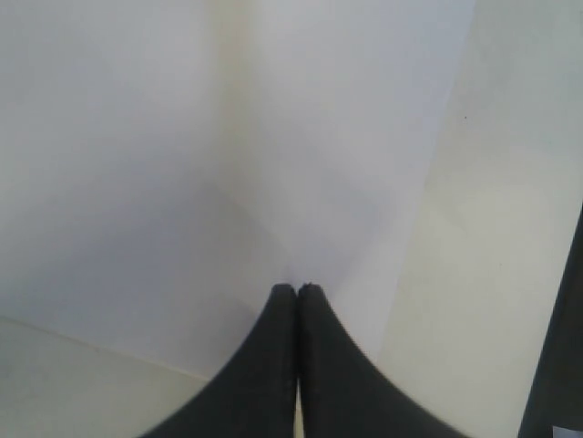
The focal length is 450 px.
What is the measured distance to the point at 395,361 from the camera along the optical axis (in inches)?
6.03

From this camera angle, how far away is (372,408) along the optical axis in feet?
0.22

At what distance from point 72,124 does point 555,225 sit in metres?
0.21

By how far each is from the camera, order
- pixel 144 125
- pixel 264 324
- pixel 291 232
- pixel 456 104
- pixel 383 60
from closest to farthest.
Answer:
pixel 264 324 → pixel 144 125 → pixel 291 232 → pixel 383 60 → pixel 456 104

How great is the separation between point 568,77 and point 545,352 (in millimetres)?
141

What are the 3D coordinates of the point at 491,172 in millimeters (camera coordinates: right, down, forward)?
(86, -12, 194)

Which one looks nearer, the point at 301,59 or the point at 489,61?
the point at 301,59

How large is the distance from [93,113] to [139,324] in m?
0.05

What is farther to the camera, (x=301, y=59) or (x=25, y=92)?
(x=301, y=59)

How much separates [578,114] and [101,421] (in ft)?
0.84

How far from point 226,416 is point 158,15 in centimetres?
10.2

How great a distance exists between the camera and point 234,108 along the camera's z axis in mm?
130

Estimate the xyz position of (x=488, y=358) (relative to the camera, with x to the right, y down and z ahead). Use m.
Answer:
(0.079, 0.063, 0.180)

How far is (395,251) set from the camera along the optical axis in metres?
0.16

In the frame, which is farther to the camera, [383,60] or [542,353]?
[542,353]

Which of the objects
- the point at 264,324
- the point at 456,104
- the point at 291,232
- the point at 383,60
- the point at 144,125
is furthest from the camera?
the point at 456,104

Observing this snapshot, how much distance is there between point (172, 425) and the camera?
61mm

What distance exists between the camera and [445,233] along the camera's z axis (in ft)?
0.57

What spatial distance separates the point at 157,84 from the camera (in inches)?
4.65

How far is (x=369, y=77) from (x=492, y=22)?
87mm

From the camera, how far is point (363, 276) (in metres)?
0.15

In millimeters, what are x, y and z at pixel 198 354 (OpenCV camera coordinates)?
(-24, 40, 116)

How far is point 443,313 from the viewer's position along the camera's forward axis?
6.62 inches
